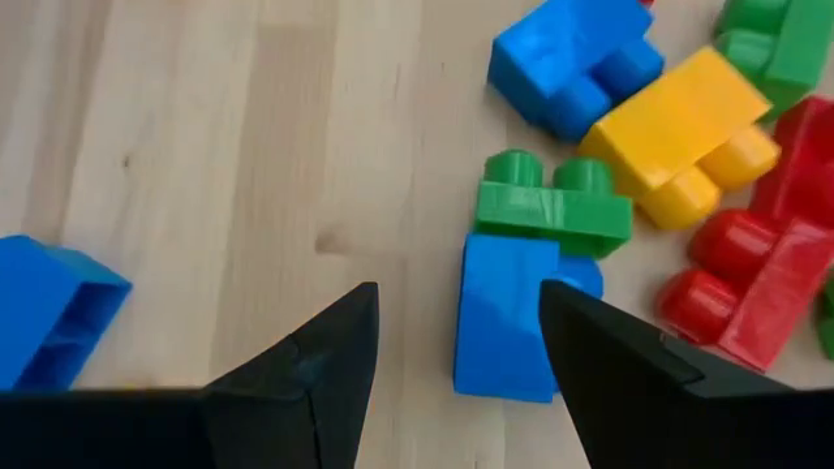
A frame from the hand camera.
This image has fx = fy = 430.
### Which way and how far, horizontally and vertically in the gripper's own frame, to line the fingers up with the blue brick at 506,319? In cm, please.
Right: 2.4 cm / down: 3.3 cm

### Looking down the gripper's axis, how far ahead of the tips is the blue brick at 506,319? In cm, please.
Approximately 4.6 cm

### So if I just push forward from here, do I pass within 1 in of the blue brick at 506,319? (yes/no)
No

